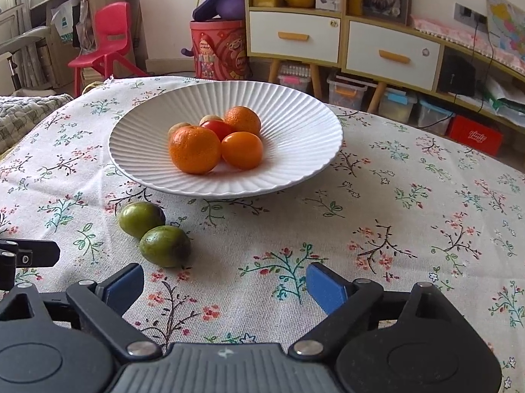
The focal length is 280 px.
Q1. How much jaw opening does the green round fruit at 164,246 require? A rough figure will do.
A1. ~32 millimetres.

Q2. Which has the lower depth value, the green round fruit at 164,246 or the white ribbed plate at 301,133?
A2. The green round fruit.

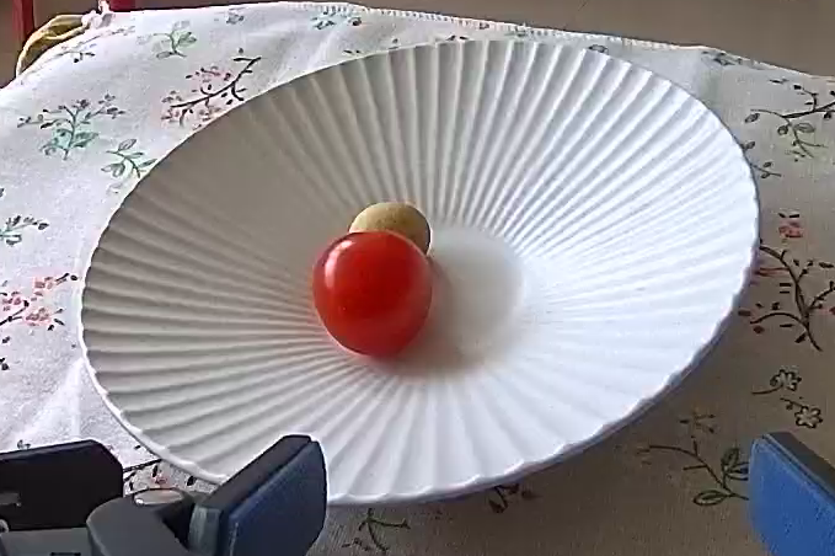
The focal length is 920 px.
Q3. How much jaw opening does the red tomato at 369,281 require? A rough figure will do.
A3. ~35 millimetres.

